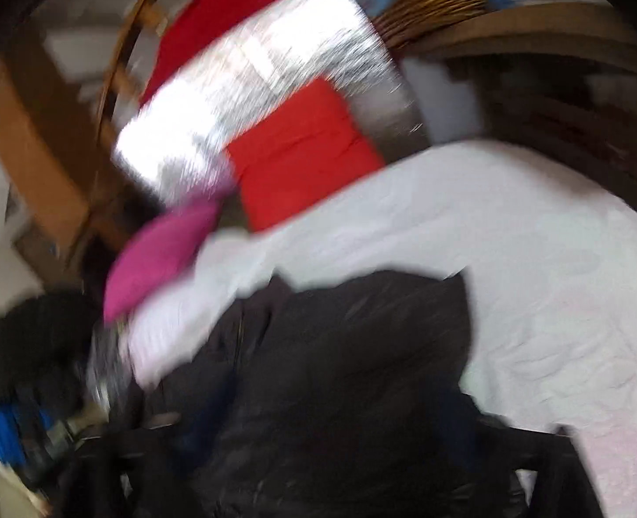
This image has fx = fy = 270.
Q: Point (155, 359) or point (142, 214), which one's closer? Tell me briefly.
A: Point (155, 359), it seems.
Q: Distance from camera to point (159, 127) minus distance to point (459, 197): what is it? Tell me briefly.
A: Point (159, 127) sits 40.5 cm further back.
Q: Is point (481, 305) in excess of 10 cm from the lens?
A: yes
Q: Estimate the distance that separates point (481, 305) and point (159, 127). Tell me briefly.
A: Best guess: 104.1 cm.
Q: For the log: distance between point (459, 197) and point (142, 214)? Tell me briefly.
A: Around 108.7 cm.
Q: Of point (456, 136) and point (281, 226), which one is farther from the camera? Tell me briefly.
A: The more distant is point (456, 136).
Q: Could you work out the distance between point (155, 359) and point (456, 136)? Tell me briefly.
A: 106.6 cm or so.
